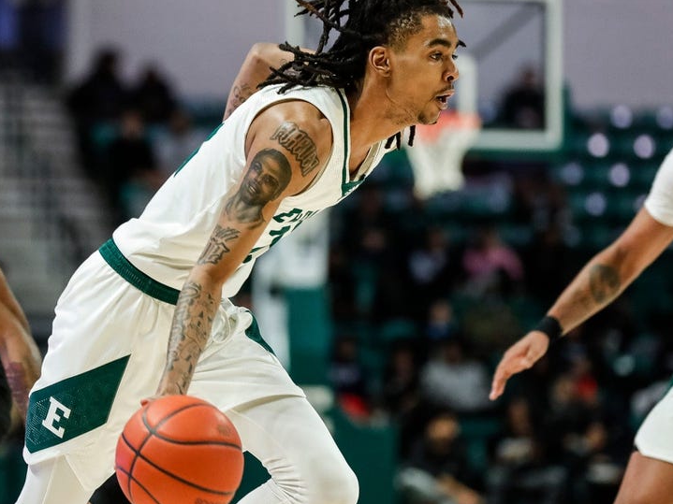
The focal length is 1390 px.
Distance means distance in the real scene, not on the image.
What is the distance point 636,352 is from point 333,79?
10.0 m

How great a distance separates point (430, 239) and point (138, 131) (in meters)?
3.20

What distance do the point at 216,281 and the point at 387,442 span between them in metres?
6.28

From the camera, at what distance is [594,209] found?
16210 millimetres

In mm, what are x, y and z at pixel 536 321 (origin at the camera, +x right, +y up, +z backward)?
(2060, -712, -14411)

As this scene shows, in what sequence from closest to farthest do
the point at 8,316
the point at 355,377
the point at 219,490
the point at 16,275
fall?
1. the point at 219,490
2. the point at 8,316
3. the point at 355,377
4. the point at 16,275

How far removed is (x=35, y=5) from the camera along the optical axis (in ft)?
55.6

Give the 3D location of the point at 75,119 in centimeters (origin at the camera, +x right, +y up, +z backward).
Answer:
(-294, 149, -1551)

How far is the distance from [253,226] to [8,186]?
1159 cm

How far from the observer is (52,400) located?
4485 mm

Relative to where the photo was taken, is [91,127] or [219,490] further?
[91,127]

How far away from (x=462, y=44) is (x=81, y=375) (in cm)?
174

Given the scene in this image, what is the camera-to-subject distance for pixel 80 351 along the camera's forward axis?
447 centimetres

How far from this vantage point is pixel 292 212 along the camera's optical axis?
4520 millimetres

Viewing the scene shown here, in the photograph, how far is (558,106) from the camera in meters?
14.3

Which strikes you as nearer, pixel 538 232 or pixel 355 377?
pixel 355 377

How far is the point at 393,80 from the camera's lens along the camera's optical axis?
4.51 m

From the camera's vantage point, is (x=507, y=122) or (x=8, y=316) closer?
(x=8, y=316)

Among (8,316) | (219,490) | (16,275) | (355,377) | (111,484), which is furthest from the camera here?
(16,275)

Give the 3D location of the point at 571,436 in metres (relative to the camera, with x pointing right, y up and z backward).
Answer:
(1.88, -1.48, -11.26)

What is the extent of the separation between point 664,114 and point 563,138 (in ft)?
10.6

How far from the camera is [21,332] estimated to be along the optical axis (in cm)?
499

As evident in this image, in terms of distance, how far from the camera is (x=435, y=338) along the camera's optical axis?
41.8 feet
